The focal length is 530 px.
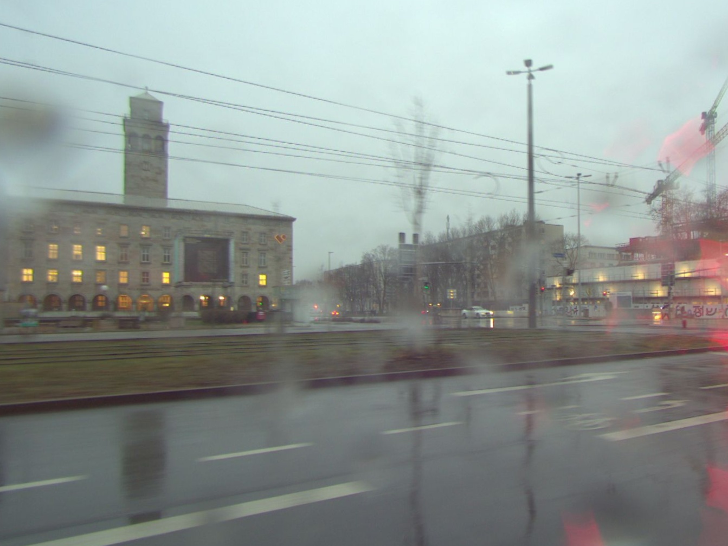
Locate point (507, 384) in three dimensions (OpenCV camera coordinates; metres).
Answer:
(2.36, 1.77, 8.55)

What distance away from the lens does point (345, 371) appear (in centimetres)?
966

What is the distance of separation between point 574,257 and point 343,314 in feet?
105

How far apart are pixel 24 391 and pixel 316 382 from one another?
160 inches

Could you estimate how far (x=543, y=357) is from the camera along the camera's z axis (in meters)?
11.3

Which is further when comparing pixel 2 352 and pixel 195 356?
pixel 2 352

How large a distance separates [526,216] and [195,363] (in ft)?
75.7

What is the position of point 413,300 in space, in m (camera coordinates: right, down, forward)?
(1.14, 0.59, 12.14)

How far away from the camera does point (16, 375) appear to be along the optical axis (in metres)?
9.75

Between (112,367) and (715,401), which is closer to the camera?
(715,401)

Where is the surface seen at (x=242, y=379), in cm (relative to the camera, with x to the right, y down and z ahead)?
(-196, 167, 886)

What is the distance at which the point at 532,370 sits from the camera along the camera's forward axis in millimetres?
10770

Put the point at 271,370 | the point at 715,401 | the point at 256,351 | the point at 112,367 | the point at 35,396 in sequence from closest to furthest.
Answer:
the point at 715,401 → the point at 35,396 → the point at 271,370 → the point at 112,367 → the point at 256,351

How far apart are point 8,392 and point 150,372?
2.26 m

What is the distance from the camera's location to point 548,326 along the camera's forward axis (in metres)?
23.5

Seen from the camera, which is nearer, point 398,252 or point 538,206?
point 538,206

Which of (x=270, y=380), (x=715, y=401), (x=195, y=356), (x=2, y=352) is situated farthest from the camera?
(x=2, y=352)

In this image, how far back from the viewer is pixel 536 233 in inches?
1100

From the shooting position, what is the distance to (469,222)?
27012 millimetres

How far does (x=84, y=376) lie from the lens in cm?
967

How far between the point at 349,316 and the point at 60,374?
46.6 meters

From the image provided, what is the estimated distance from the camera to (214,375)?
9.43 m

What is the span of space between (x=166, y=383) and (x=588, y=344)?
34.4ft
